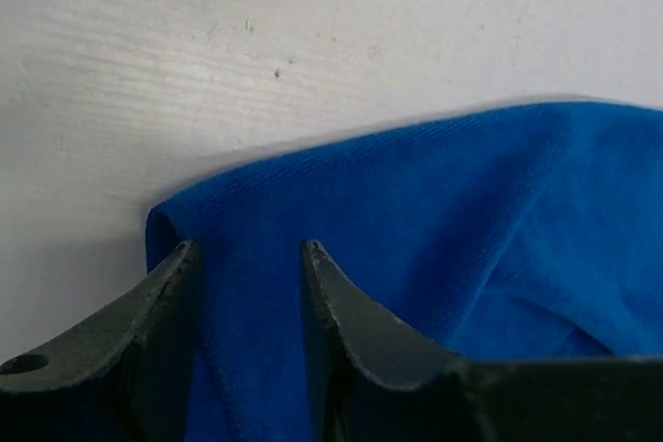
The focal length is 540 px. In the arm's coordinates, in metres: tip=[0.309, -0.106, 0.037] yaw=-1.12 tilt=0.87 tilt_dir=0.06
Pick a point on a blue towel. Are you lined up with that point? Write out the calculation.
Blue towel: at (529, 230)
Spot straight below the gripper: (219, 229)
Gap right in the image ~ 0.137 m
Gap up in the image ~ -0.009 m
Image right, in the arm's axes = (cos(yaw), sin(yaw)) = (cos(-1.12), sin(-1.12)) = (0.436, -0.900)
Image up, in the arm's axes = (-sin(yaw), cos(yaw)) = (0.900, 0.436)
Move = gap right * image right + gap up * image up = 0.137 * (0.436, -0.900) + (-0.009) * (0.900, 0.436) = (0.052, -0.127) m
New position = tip + move = (0.309, -0.106) + (0.052, -0.127) = (0.361, -0.233) m
Length of the move = sqrt(0.052**2 + (-0.127)**2) = 0.137 m
Lined up (within 0.02 m)? 0.137 >= 0.02, so no
